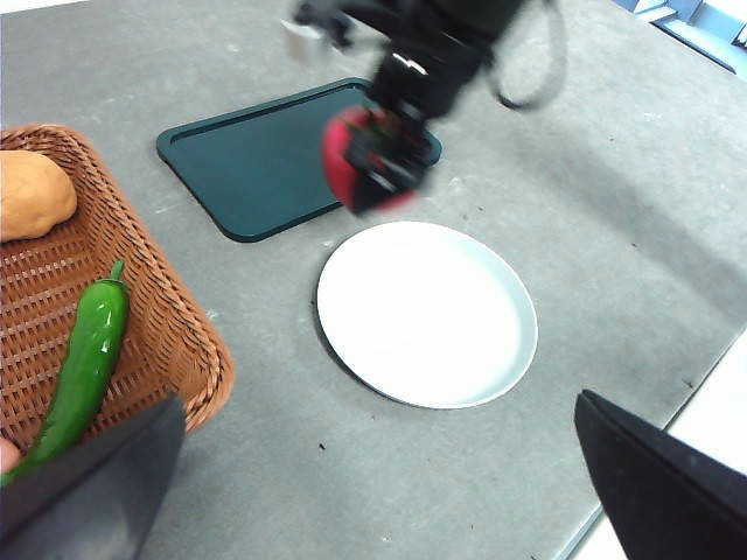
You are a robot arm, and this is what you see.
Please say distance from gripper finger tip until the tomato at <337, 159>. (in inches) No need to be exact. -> Looks like 13 in.
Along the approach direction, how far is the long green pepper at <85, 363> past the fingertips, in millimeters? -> Looks like 193 mm.
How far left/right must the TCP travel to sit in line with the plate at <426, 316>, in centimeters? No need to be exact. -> Approximately 4 cm right.
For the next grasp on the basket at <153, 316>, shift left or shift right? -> I'm going with left.
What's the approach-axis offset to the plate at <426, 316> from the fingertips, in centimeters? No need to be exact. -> 31 cm more.
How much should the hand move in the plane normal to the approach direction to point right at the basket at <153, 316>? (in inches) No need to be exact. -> You'd move 6 in left and 3 in down.
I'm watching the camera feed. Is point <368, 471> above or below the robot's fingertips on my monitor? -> Point <368, 471> appears below the robot's fingertips in the photo.
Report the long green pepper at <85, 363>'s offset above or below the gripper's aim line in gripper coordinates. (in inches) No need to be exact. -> Move 4 in down.
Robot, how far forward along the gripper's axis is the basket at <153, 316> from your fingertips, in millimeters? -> Roughly 228 mm ahead of the tips.
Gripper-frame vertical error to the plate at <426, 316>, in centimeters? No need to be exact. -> Go 12 cm down.
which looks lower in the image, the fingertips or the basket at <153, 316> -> The fingertips are lower in the image.
